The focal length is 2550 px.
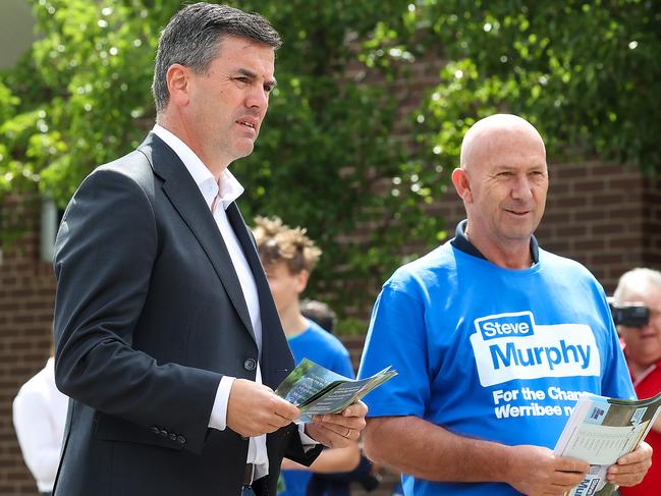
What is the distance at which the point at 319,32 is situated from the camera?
58.8ft

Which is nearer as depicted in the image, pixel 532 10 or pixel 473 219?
pixel 473 219

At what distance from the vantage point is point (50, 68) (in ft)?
61.2

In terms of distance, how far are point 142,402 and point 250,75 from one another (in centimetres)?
116

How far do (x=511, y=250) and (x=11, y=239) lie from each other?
14.3m

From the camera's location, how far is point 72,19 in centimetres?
1797

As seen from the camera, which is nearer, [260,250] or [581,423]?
[581,423]

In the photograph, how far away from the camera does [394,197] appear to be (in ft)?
58.0

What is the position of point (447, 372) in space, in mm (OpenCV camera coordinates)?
(352, 374, 7676)

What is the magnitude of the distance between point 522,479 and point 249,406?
1.55 meters

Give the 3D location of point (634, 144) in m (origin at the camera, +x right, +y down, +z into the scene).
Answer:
(1.71, -0.58, 14.36)

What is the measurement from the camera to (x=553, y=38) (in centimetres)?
1456

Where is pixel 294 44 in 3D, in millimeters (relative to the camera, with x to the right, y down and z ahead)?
(-246, -1405, 17606)

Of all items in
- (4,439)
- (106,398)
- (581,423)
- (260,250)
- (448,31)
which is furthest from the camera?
(4,439)

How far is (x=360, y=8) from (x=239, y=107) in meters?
10.3

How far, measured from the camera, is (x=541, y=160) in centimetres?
811

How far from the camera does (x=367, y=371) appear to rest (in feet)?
25.4

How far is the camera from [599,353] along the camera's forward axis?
7882 millimetres

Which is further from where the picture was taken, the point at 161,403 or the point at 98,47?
the point at 98,47

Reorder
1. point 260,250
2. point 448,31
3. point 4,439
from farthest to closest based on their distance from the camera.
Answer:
point 4,439 > point 448,31 > point 260,250

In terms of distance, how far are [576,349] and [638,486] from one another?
9.67 feet

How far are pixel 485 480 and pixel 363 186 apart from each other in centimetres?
1054

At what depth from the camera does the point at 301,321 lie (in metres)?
12.7
